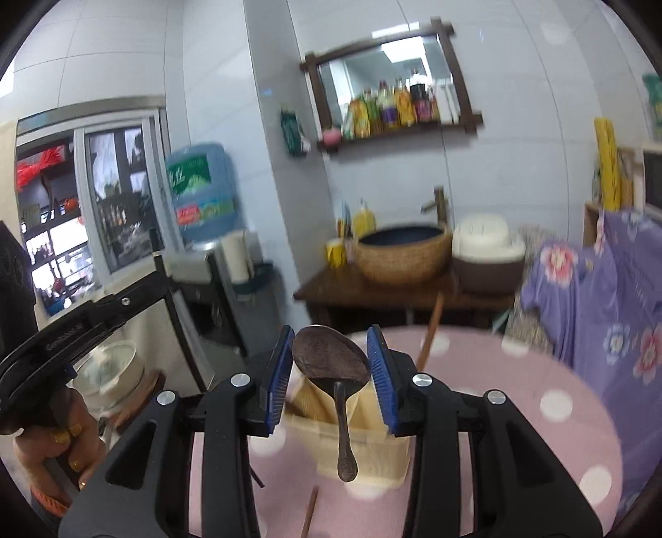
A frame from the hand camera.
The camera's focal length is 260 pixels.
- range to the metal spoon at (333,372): 4.5 in
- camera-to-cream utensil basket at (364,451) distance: 8.7 in
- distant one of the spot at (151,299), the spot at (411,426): the spot at (151,299)
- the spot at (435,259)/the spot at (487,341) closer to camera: the spot at (487,341)
